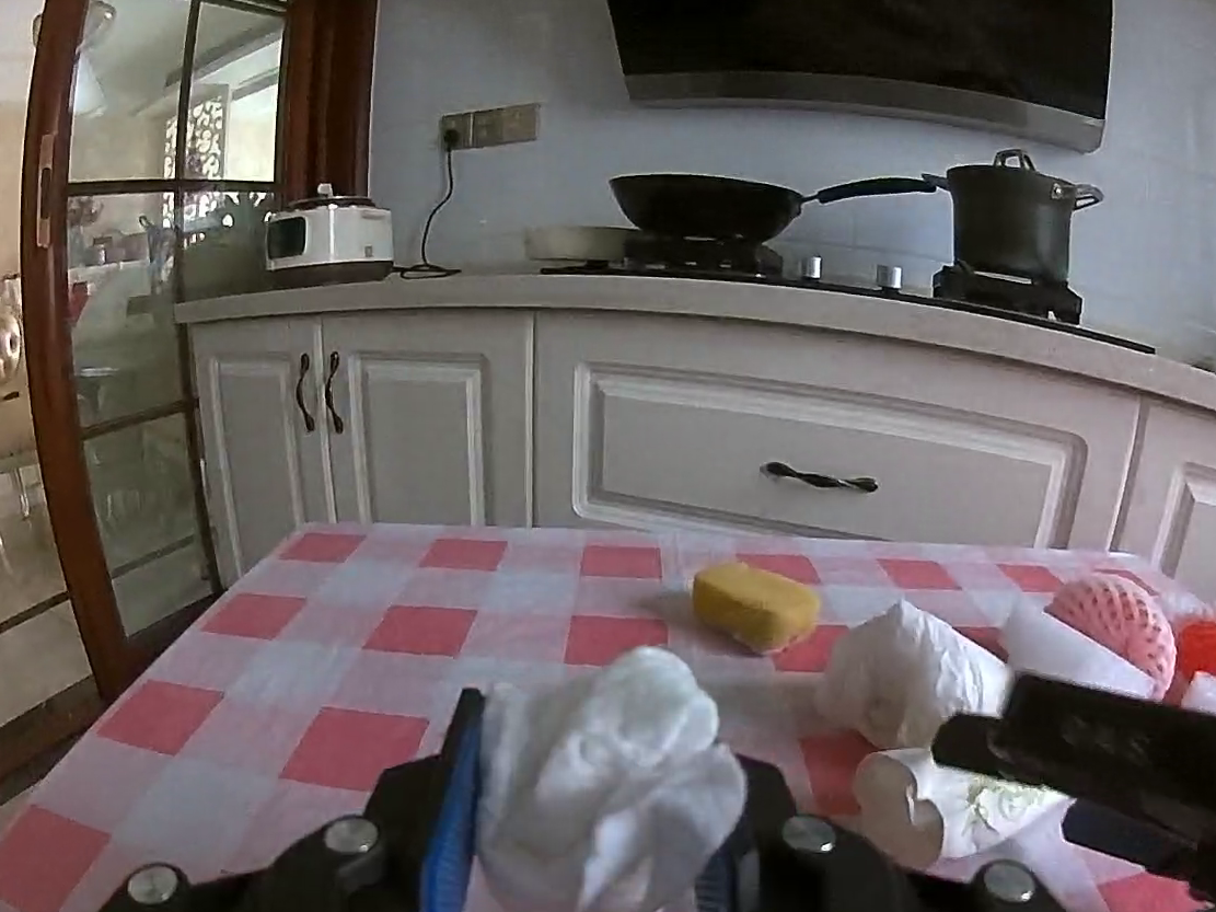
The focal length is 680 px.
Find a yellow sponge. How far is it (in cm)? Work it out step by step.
Location: (755, 607)
Edge pixels: (692, 580), (810, 633)
Size in pixels = sqrt((810 - 692)^2 + (633 - 580)^2) = 129 px
Physical size ≈ 7.5 cm
Distance from the camera = focal length * physical size / size in pixels = 680 * 7.5 / 129 = 39.5 cm
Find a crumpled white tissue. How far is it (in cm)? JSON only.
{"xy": [608, 798], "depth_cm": 8.8}
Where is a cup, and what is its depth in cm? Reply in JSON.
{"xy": [925, 798], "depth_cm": 20.5}
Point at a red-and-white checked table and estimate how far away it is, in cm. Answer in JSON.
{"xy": [323, 743], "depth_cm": 28.7}
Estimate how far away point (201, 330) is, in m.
1.096
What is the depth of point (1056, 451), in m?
0.608
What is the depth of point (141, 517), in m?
1.274
